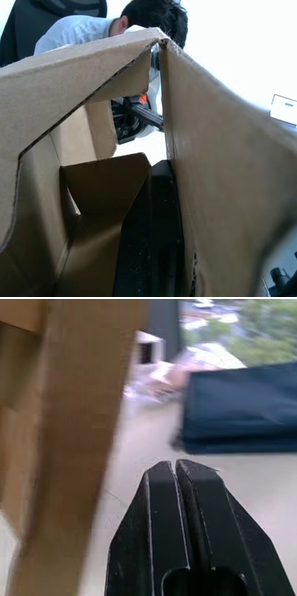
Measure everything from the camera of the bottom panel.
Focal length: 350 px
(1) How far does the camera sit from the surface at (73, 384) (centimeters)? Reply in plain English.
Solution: The z-distance from the camera to the surface at (73, 384) is 8.0 centimeters.
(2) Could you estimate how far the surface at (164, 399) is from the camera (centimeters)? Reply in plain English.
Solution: Looking through the camera, the surface at (164, 399) is about 63.2 centimeters away.
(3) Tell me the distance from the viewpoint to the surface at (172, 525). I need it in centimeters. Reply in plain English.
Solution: Relative to the camera, the surface at (172, 525) sits at a depth of 6.6 centimeters.
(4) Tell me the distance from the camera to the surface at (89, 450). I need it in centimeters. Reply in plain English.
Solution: In this image, the depth of the surface at (89, 450) is roughly 8.5 centimeters.
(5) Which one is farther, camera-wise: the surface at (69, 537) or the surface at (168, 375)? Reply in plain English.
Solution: Of the surface at (69, 537) and the surface at (168, 375), the one with the larger depth is the surface at (168, 375).
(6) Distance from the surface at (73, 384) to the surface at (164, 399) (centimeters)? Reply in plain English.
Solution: The 3D distance between the surface at (164, 399) and the surface at (73, 384) comes to 55.8 centimeters.
